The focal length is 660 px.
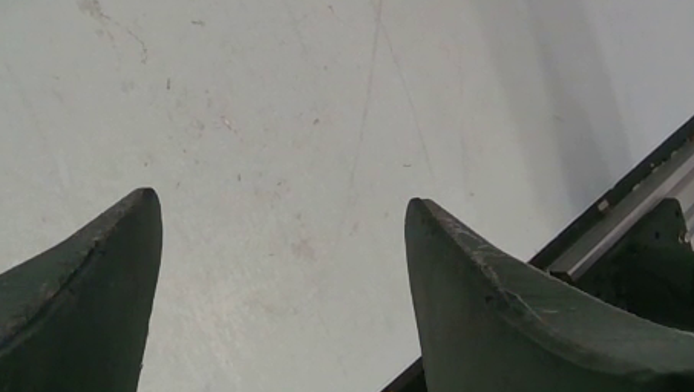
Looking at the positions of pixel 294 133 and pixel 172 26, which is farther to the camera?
pixel 294 133

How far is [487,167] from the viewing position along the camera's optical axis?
1.570ft

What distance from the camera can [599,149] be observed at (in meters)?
0.568

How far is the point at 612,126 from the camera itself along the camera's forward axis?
0.579 meters

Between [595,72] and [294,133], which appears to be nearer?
[294,133]

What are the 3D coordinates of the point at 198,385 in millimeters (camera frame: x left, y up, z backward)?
(76, -95, -338)

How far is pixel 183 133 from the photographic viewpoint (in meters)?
0.330

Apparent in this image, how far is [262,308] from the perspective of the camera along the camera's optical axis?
1.188ft

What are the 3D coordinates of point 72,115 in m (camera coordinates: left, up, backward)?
(0.128, 0.037, -0.294)

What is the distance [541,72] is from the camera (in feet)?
1.700

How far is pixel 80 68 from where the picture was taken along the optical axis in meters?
0.295

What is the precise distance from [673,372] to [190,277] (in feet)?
0.995

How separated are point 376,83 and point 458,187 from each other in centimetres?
9.8

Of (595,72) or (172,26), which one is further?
(595,72)

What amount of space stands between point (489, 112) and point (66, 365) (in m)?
0.425

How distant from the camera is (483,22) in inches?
18.72

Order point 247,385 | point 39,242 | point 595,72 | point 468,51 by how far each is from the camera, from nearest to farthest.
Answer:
point 39,242 < point 247,385 < point 468,51 < point 595,72

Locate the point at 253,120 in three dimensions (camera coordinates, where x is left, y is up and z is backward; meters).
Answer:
(0.052, 0.042, -0.356)

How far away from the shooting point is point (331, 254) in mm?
391

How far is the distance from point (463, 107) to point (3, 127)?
298mm

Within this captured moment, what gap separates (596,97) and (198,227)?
37.9 cm

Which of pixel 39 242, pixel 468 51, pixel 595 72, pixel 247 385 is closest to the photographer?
pixel 39 242

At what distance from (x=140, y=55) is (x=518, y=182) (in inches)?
11.80
